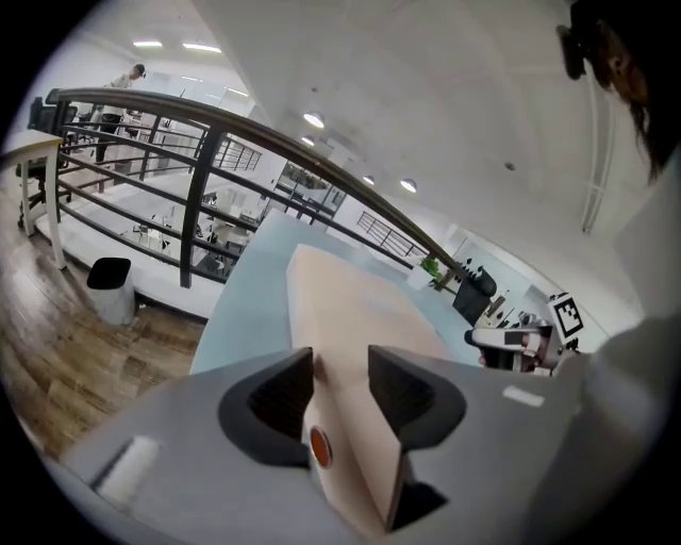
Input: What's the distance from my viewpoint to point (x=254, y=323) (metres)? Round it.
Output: Somewhere near 0.16 m.
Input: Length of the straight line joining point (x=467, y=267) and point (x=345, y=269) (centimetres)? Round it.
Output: 641 cm or so.
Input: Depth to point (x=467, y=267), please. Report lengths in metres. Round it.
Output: 4.89 m or so.
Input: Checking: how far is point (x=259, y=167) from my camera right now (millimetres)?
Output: That's 5219 mm.
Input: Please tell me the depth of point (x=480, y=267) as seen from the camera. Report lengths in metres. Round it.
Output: I'd estimate 4.44 m.
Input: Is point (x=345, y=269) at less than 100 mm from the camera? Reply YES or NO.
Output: NO
